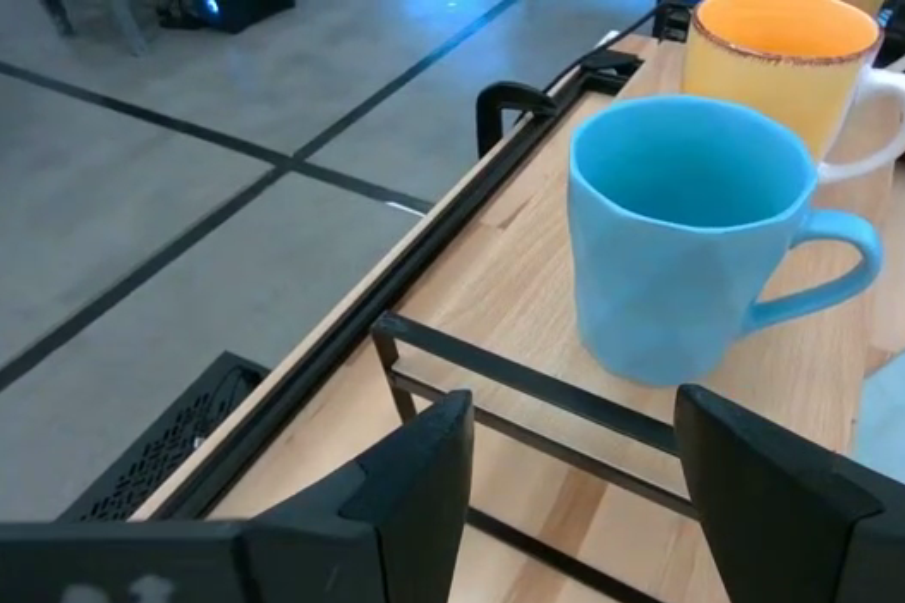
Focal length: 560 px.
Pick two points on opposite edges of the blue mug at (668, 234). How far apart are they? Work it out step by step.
True size ≈ 9.6 cm
Endpoints: (575, 284), (810, 160)
Size in the image = √((810 − 575)² + (284 − 160)²) = 266 px
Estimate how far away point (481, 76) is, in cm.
253.1
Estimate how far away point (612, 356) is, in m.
0.25
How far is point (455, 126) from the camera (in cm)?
224.8
